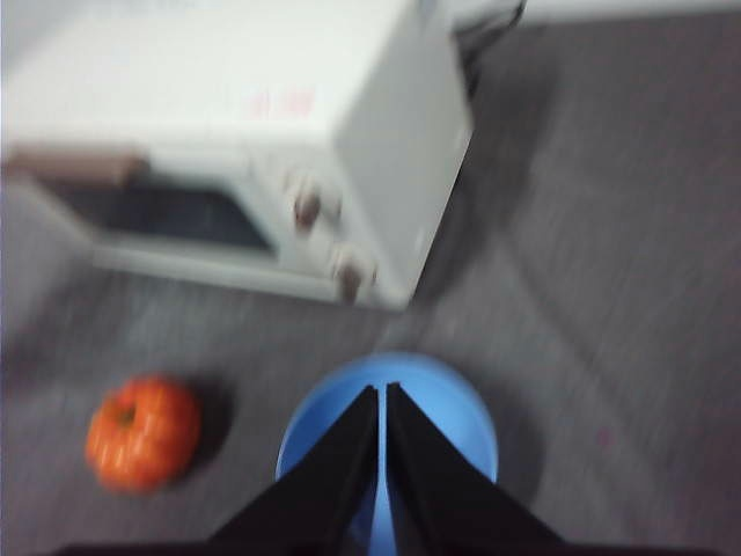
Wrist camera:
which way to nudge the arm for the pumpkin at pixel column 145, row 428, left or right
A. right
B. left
B.
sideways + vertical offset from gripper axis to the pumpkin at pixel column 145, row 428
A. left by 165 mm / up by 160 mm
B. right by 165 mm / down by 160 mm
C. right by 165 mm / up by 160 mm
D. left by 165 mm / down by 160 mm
D.
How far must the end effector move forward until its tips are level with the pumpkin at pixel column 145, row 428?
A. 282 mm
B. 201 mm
B.
